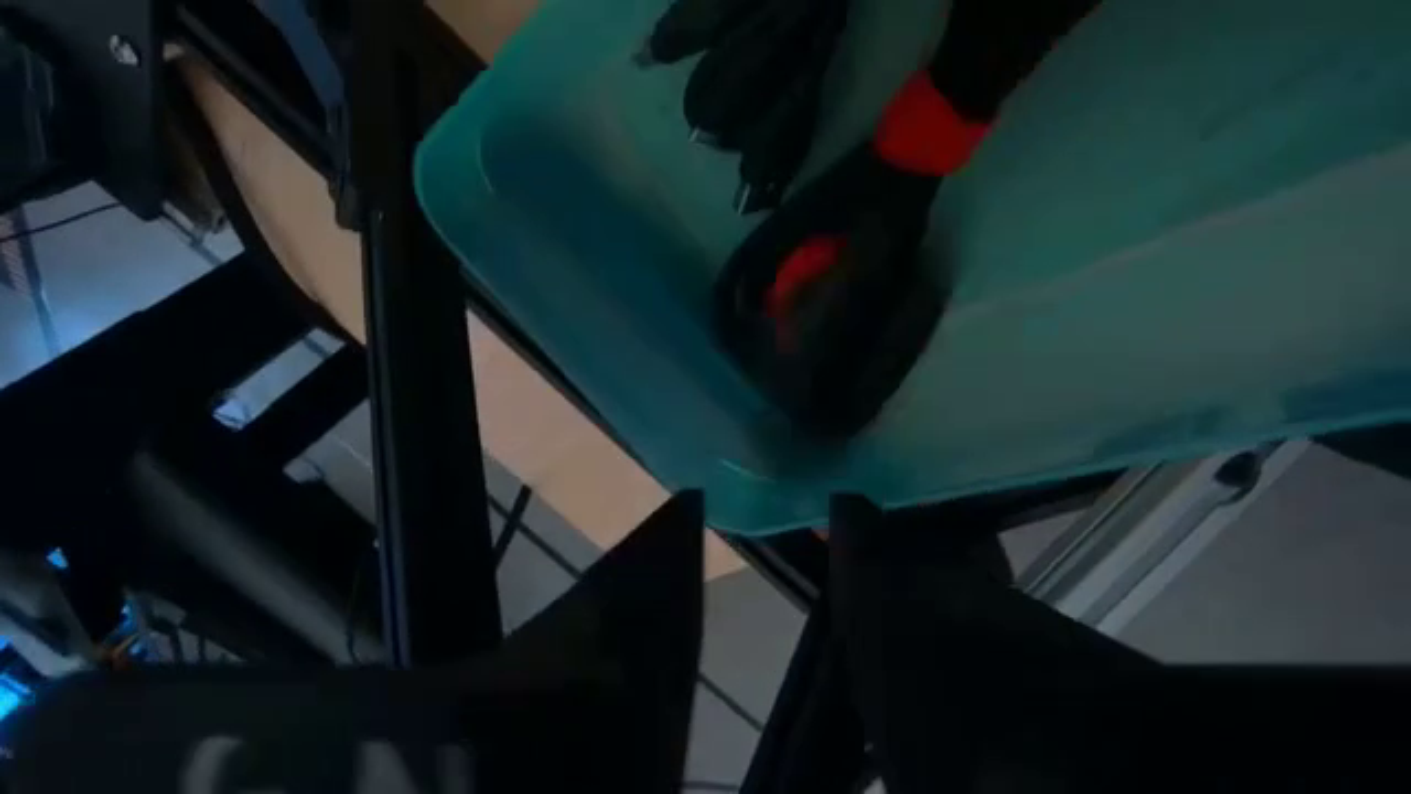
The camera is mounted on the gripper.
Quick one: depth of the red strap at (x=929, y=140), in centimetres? 17.5 cm
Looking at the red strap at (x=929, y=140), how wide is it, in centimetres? 2.3 cm
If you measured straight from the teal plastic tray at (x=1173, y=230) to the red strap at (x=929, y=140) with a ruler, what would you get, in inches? 2.4 in
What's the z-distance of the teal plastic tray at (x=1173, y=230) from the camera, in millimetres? 168 mm
